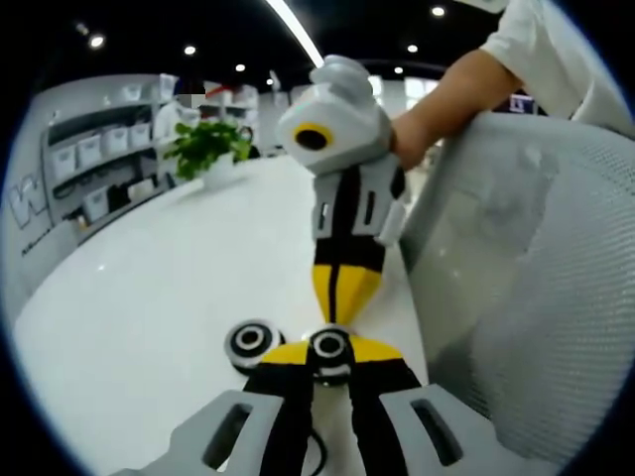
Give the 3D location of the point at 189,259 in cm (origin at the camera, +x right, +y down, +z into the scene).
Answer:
(-20.5, 2.4, 27.4)

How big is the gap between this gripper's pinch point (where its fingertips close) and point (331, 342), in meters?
0.014

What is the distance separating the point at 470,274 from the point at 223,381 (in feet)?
0.714

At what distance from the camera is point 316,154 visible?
144mm

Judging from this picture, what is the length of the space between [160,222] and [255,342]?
0.550 m

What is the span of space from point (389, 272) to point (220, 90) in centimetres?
396.1

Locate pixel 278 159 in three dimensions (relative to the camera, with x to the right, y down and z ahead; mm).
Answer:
(-333, -616, 1430)

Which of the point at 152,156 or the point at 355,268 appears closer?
the point at 355,268

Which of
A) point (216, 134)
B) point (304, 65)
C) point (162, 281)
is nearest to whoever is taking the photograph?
point (162, 281)

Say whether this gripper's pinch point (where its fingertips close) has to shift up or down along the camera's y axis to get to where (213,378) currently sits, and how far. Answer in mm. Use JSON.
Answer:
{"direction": "down", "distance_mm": 41}

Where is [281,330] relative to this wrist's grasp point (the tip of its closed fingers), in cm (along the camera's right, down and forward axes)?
(-3.8, 1.3, 4.4)

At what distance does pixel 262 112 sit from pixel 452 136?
5207 mm

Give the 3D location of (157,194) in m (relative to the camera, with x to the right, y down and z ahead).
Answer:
(-2.044, -0.597, 1.943)

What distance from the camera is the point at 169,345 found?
13.8 cm

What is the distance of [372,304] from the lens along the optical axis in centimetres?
17.8

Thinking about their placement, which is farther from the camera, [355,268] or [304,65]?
[304,65]

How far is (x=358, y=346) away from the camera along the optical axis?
0.318 feet

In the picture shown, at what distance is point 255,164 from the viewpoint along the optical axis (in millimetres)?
1318

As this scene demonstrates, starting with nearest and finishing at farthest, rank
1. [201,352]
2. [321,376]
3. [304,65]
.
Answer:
[321,376] → [201,352] → [304,65]

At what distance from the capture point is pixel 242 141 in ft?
2.225

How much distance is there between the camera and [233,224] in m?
0.374

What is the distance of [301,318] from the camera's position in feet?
0.559

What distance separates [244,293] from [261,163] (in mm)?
1325

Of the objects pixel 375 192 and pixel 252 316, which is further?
pixel 252 316

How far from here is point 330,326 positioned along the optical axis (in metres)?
0.141

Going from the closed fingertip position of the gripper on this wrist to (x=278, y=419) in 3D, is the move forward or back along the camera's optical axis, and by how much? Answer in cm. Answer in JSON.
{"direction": "back", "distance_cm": 7.1}

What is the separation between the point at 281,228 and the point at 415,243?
0.670 ft
